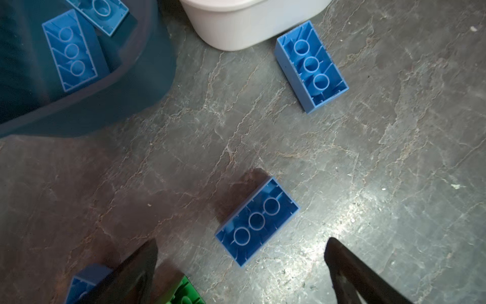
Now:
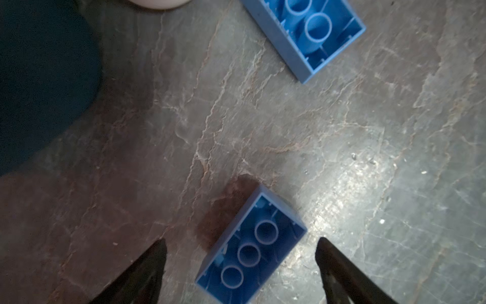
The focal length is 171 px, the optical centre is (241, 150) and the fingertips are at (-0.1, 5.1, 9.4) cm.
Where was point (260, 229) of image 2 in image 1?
[267, 203]
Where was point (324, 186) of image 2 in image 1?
[314, 187]
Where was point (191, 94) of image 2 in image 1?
[231, 106]
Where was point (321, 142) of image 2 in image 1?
[315, 155]
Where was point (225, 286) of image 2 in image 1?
[236, 243]
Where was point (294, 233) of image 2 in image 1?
[290, 211]
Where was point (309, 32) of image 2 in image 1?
[315, 83]
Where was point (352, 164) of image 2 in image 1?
[335, 174]
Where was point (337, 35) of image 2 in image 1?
[332, 88]
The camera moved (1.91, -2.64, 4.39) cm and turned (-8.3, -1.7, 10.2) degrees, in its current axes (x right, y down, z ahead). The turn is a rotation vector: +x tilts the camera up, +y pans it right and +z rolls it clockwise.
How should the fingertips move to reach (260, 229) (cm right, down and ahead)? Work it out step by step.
Match in image 1: (267, 203)
Lens distortion: small
Without the rotation = (267, 203) rotated by (8.3, 1.7, -10.2) degrees = (278, 172)
Shift in y = 172 - 229 = -57 px
Pixels from centre = 172 - 150 = 22 px
Depth = (focal length * move down - pixels from centre * move ahead) / shift = (171 * (-2.64) - 22 * 4.39) / (-57) = (-451.44 - 96.58) / (-57) = -548.02 / (-57) = 9.6 cm
Right of the camera ~ 1.1 cm
Down from the camera ~ 4.1 cm
Offset = (right, down, depth) - fingertips = (1.1, 4.1, 9.6) - (-0.1, 5.1, 9.4) = (1.2, -1.0, 0.2) cm
Between the fingers? maybe
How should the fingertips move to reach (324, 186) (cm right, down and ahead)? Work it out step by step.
Match in image 1: (314, 187)
Lens distortion: small
Without the rotation = (314, 187) rotated by (8.3, 1.7, -10.2) degrees = (322, 148)
Shift in y = 148 - 186 = -38 px
Pixels from centre = 148 - 150 = -2 px
Depth = (focal length * move down - pixels from centre * move ahead) / shift = (171 * (-2.64) - (-2) * 4.39) / (-38) = (-451.44 - (-8.78)) / (-38) = -442.66 / (-38) = 11.6 cm
Right of the camera ~ 5.7 cm
Down from the camera ~ 2.3 cm
Offset = (right, down, depth) - fingertips = (5.7, 2.3, 11.6) - (-0.1, 5.1, 9.4) = (5.8, -2.8, 2.2) cm
Between the fingers? no
